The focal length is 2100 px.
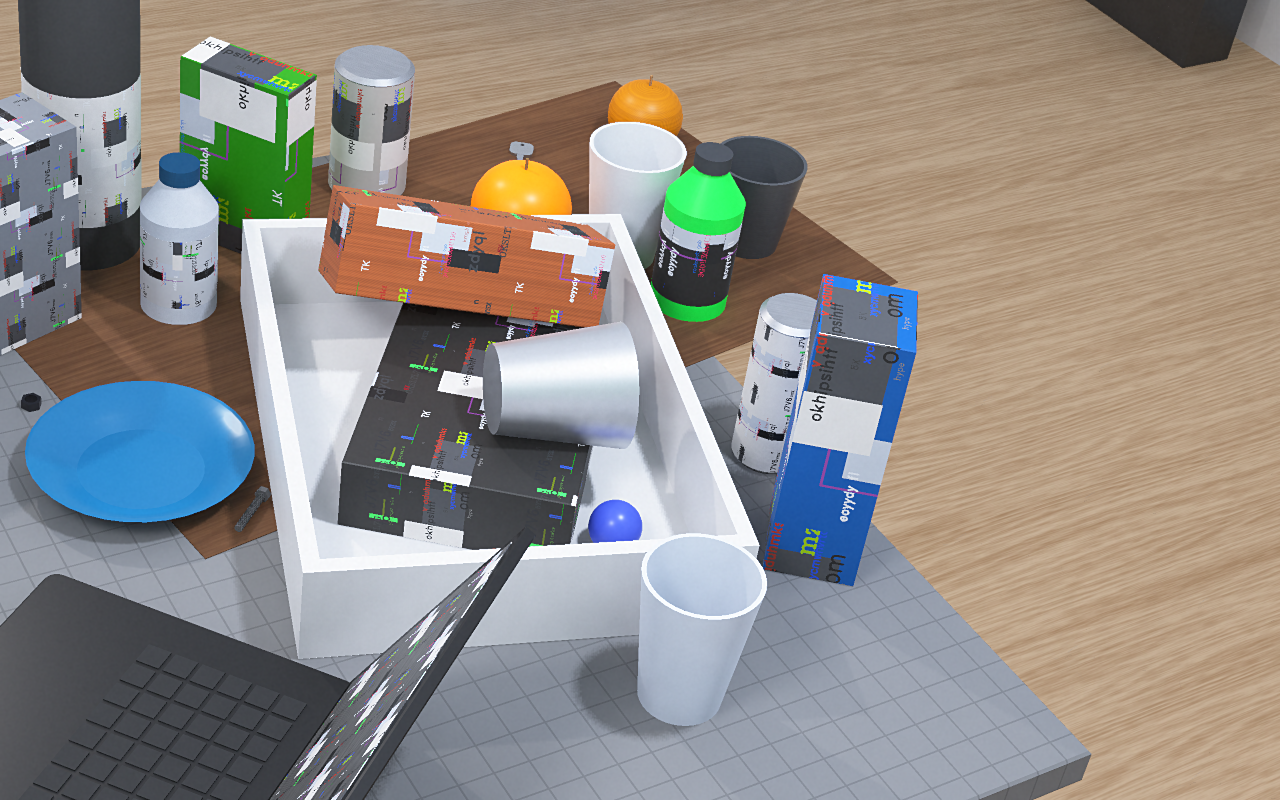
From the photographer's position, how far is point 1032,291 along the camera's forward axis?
355.3 cm

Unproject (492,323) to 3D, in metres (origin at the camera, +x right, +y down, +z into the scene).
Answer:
(-0.110, -0.057, 1.569)

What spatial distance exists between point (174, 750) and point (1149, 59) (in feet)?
11.358

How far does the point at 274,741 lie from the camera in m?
1.276

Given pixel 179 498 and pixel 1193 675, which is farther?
pixel 1193 675

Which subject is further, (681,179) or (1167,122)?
(1167,122)

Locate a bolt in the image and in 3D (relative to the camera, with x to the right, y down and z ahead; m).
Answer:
(255, 504), at (-0.266, 0.072, 1.451)

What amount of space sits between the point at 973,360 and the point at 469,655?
210.5 centimetres

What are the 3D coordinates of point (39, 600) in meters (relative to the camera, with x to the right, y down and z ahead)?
(-0.385, 0.128, 1.343)

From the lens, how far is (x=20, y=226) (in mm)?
1505

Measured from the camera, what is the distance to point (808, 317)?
1.502 meters

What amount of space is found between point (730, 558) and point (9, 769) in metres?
0.456

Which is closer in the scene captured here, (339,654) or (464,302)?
(339,654)

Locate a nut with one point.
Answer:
(28, 400)

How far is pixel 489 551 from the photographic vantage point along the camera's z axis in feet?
4.410

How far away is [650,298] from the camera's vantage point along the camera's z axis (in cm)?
159.7

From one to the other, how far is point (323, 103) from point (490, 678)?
8.229 feet

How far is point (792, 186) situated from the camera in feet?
5.752

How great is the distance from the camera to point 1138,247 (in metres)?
3.717
